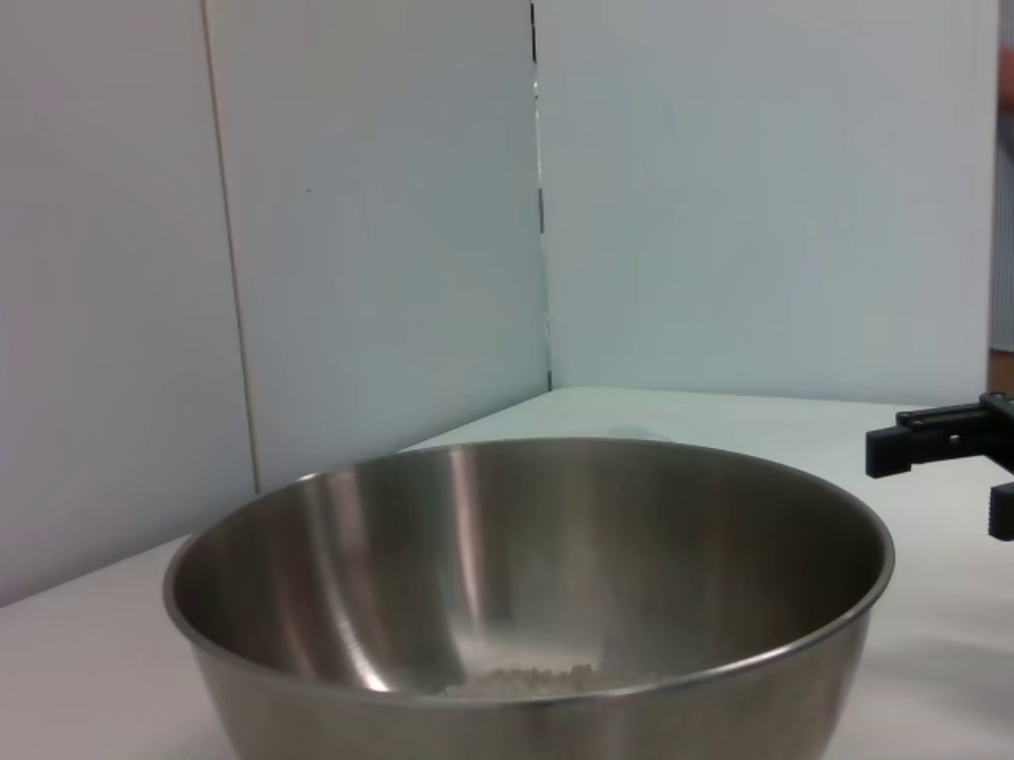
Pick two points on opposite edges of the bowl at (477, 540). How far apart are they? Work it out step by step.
Real size ≈ 18.8 cm
Edge pixels: (163, 598), (878, 598)
Apparent size = 878 - 163 = 715 px
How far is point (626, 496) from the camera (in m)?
0.403
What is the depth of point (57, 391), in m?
0.543
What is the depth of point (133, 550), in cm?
58.7
